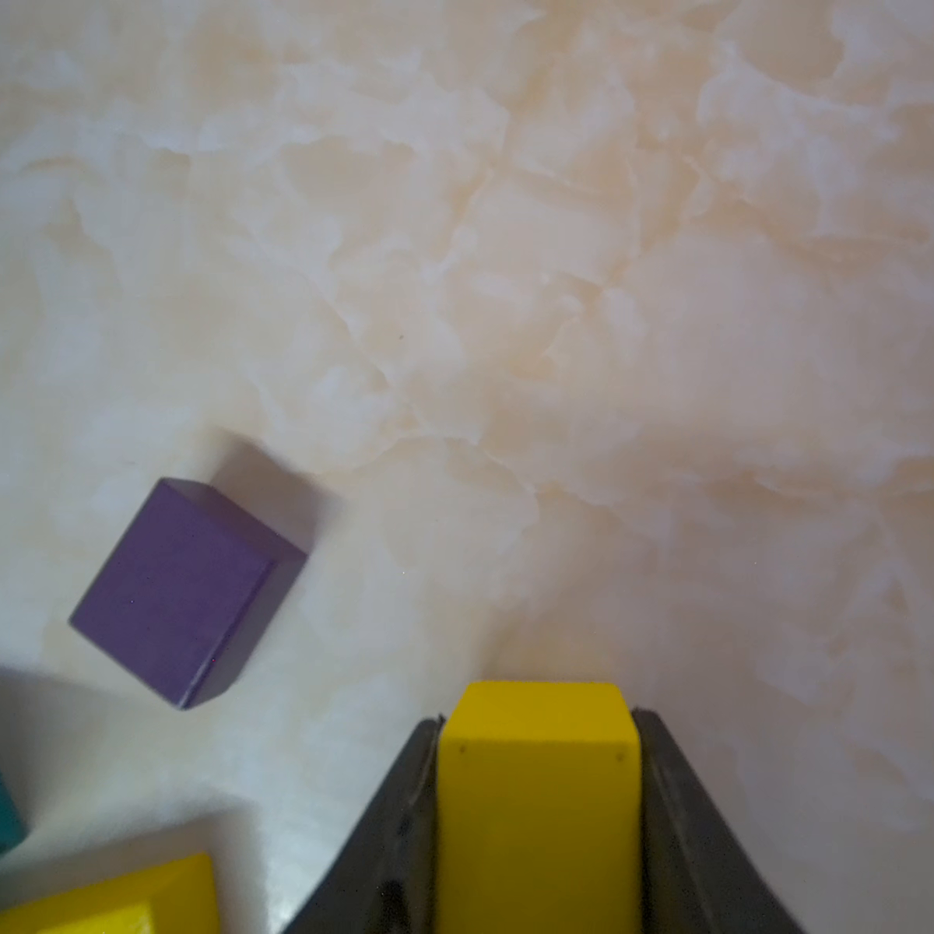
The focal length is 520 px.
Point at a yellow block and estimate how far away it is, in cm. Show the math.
Pixel: (539, 747)
Opposite edges: (437, 807), (640, 807)
Size in the image = 640 - 437 = 203 px
Physical size: about 2.9 cm
Depth = focal length * physical size / size in the image = 520 * 2.9 / 203 = 7.4 cm
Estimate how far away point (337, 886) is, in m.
0.063
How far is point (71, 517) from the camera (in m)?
0.117
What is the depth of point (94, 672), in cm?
11.1
